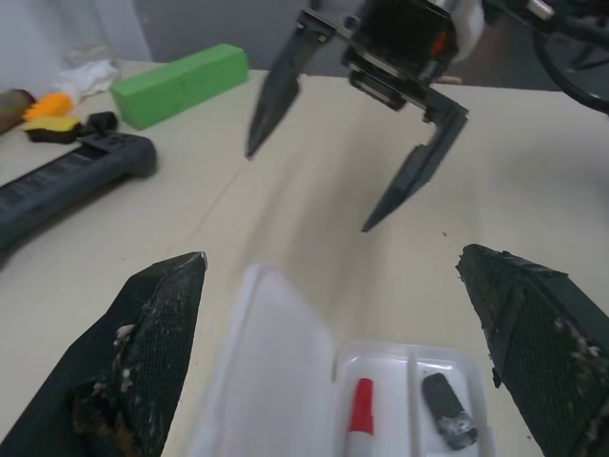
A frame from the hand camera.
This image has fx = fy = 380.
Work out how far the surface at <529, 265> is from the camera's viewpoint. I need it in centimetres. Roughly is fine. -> I'd say 8 cm.
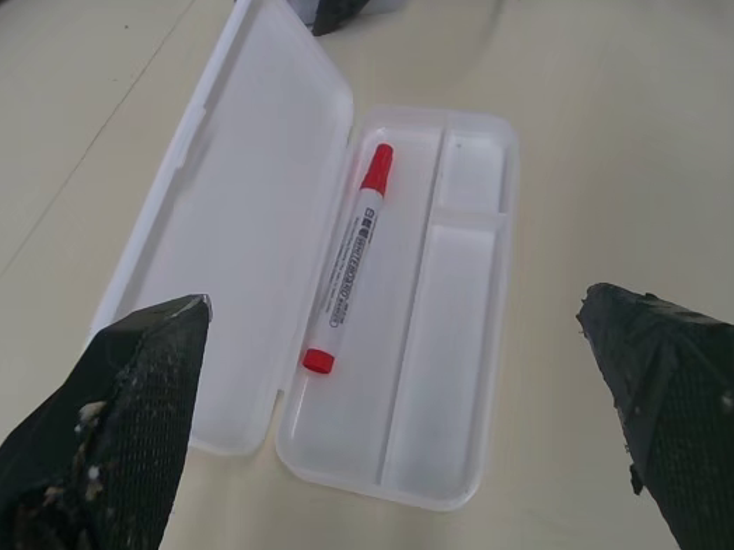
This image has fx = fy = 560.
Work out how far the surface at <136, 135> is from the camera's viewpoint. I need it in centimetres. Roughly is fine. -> I'd say 33 cm.
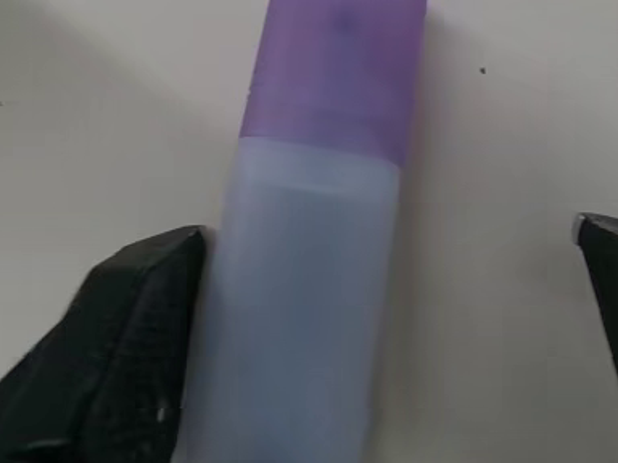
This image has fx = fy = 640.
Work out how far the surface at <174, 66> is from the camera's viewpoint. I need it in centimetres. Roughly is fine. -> I'd say 11 cm.
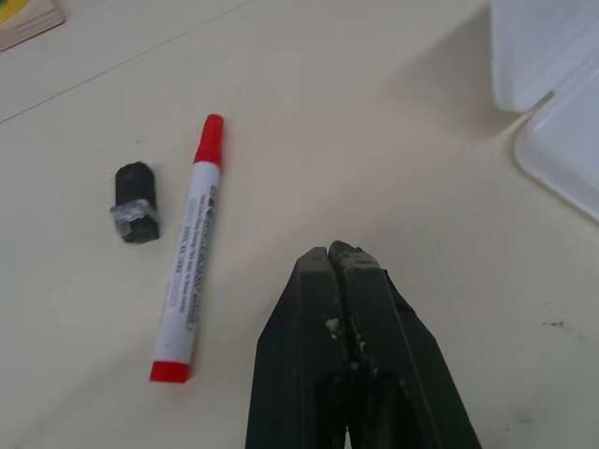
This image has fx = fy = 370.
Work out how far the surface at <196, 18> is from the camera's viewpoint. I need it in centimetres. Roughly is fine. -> I'd say 25 cm.
